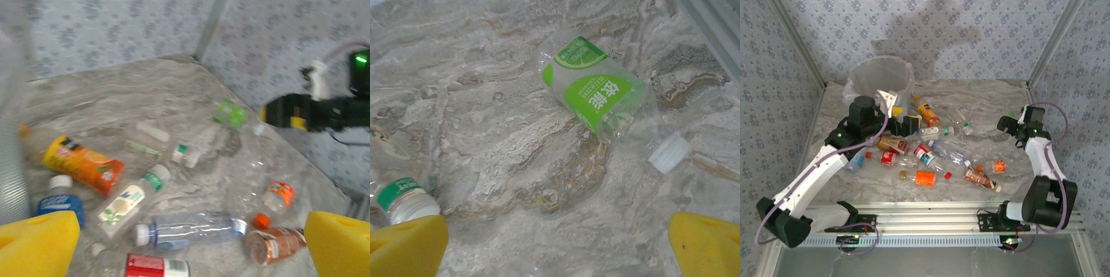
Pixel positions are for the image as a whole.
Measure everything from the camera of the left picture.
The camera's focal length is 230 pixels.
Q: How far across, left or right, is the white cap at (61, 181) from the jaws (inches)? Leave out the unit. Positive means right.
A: -8.1
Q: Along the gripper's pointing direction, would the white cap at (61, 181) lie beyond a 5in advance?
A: yes
